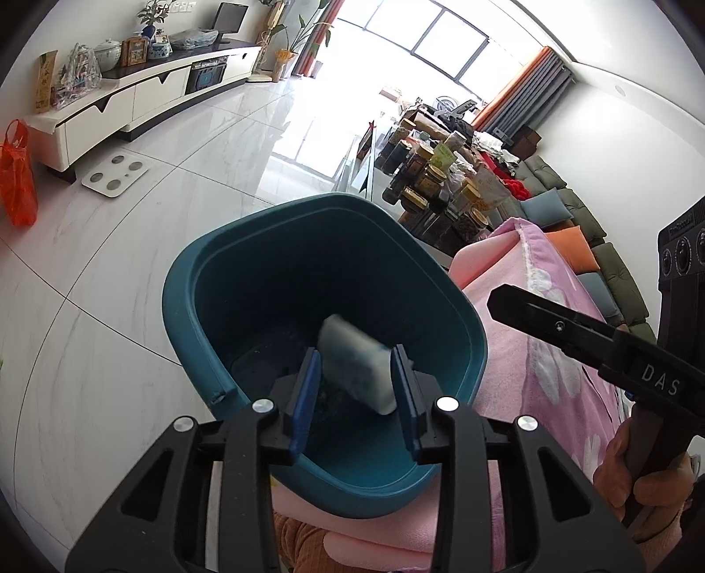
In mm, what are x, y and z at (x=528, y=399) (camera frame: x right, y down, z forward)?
(100, 67, 123)

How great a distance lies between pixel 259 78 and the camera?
198.2 centimetres

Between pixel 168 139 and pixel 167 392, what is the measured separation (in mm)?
1287

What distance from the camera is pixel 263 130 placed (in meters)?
1.507

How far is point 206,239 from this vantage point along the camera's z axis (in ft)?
0.482

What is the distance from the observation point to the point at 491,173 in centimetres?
94.7

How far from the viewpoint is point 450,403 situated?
2.77 inches

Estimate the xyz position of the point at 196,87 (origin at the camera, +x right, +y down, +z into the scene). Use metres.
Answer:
(-1.034, -1.272, 1.175)

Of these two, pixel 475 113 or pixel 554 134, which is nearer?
pixel 554 134

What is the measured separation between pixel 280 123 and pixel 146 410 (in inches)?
74.81

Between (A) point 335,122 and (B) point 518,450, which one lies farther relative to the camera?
(A) point 335,122

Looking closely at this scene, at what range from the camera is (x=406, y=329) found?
26.3 centimetres

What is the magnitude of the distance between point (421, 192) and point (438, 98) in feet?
11.726

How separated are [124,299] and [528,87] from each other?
4.187 m

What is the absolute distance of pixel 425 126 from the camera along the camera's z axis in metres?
1.780

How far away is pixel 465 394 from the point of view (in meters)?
0.169

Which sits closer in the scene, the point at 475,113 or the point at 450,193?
the point at 450,193

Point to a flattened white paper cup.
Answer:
(354, 368)

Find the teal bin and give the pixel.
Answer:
[212,282]
